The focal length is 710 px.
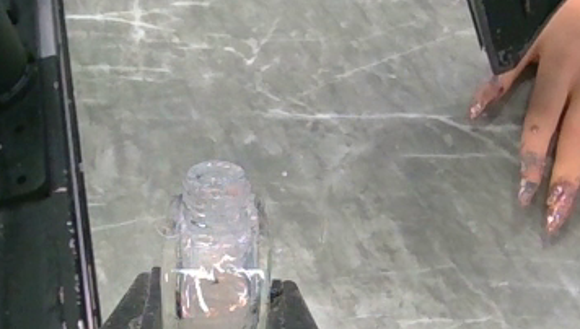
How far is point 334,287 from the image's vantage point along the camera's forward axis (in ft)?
1.224

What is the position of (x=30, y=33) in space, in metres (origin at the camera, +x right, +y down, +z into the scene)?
(-0.182, -0.091, 0.490)

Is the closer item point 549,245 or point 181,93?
point 549,245

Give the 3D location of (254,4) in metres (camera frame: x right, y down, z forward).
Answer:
(-0.026, -0.112, 0.504)

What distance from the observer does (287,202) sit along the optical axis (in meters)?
0.406

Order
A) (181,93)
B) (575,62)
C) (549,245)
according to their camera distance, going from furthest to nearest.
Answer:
(181,93) → (575,62) → (549,245)

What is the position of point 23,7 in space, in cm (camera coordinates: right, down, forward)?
(-19.4, -11.4, 51.0)

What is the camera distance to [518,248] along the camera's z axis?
38.2 cm

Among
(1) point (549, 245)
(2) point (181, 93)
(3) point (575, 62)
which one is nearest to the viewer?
(1) point (549, 245)

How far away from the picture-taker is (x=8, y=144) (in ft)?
1.412

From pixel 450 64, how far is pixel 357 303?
177 millimetres

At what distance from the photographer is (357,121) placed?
438 millimetres

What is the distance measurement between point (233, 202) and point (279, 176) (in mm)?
289

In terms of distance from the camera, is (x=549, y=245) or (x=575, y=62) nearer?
(x=549, y=245)

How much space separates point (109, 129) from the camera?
1.462ft

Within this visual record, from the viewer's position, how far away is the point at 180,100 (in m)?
0.457

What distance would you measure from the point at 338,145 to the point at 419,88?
0.218 feet

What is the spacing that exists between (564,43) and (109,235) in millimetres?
286

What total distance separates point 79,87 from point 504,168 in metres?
0.275

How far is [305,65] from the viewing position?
0.466 metres

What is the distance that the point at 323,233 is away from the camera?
15.45 inches

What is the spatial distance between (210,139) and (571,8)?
0.752 feet
